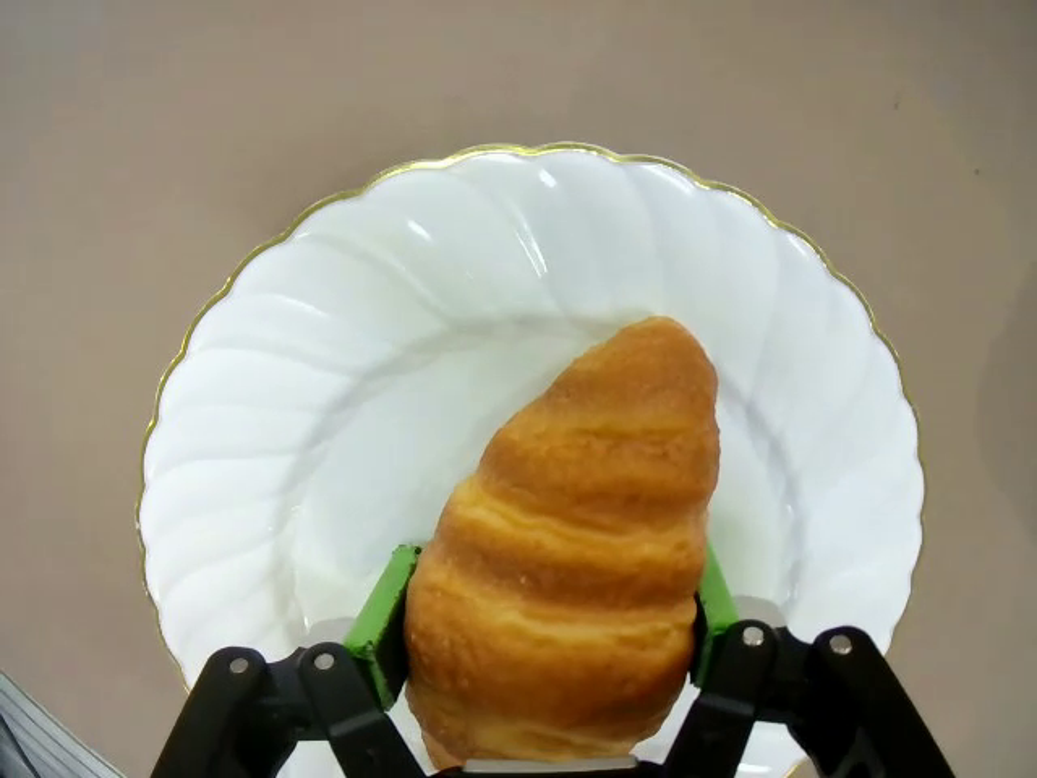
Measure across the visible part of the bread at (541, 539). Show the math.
Real size ≈ 5.7 cm
Edge pixels: (436, 525), (704, 563)
Size in pixels = √((704 - 436)² + (563 - 525)²) = 271 px
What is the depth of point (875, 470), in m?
0.14
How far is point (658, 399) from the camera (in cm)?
11.2
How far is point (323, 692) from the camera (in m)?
0.09
